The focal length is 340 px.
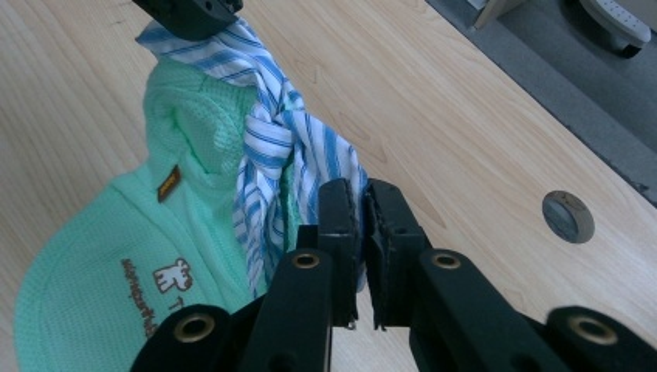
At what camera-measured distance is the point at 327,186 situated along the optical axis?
90mm

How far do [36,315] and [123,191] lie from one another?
0.286 ft

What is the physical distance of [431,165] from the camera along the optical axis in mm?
290

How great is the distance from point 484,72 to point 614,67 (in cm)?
133.1

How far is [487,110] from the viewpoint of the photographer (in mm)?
327

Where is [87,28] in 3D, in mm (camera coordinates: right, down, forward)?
(-212, -139, 295)

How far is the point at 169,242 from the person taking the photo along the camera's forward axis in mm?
223

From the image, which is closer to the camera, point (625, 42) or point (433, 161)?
point (433, 161)

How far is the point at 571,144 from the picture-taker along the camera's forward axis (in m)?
0.325

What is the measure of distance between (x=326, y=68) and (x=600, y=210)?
0.916 ft

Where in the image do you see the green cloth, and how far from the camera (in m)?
(99, 256), 0.217 m

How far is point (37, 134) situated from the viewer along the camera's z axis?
24.7 centimetres

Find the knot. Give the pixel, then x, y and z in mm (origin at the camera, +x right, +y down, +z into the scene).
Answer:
(267, 132), at (-18, -16, 102)

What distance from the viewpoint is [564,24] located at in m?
1.332

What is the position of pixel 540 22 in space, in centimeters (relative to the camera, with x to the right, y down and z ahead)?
(83.3, -64.1, 131.2)

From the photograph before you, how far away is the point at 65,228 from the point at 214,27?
0.189m

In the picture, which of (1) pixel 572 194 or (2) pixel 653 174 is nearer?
(1) pixel 572 194

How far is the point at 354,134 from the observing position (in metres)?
0.291

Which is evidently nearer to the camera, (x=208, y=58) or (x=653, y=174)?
(x=208, y=58)
